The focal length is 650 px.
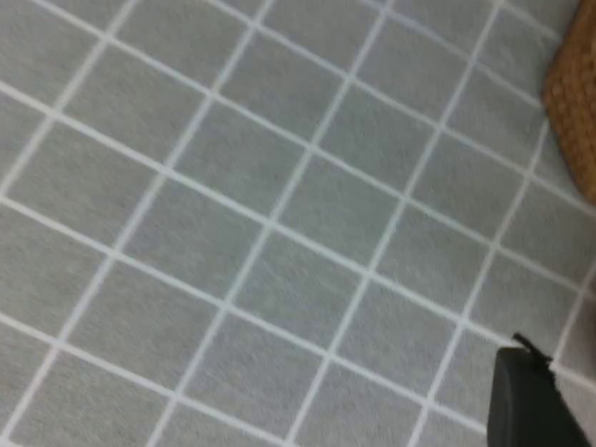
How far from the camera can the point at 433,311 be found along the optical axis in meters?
0.280

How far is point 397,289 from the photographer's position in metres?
0.279

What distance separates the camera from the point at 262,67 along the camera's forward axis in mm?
289

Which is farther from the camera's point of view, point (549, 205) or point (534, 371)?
point (549, 205)

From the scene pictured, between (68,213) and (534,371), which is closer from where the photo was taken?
(534,371)

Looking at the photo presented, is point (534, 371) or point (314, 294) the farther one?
point (314, 294)

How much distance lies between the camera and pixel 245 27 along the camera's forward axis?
29.2 centimetres

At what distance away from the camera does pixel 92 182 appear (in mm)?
266

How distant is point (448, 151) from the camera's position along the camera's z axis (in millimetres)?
297

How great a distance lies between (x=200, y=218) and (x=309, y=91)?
0.248 ft

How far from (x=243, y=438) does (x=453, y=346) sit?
9.7cm

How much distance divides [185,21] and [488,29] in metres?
0.145

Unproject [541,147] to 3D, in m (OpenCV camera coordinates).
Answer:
(0.118, -0.037, 0.307)

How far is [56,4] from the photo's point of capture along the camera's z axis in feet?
0.913

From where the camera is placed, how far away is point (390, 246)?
28.3cm

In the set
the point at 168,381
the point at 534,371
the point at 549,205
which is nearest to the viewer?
the point at 534,371

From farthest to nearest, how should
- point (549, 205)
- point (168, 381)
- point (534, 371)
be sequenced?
1. point (549, 205)
2. point (168, 381)
3. point (534, 371)

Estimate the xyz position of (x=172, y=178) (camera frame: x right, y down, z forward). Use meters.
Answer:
(-0.052, -0.018, 0.272)

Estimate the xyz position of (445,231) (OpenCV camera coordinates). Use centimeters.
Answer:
(6.7, 0.4, 28.9)

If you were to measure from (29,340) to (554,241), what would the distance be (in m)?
0.228

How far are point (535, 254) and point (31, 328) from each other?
0.707 feet

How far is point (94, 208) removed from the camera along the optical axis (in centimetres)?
26.4

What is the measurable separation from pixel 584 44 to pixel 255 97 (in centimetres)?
15.0
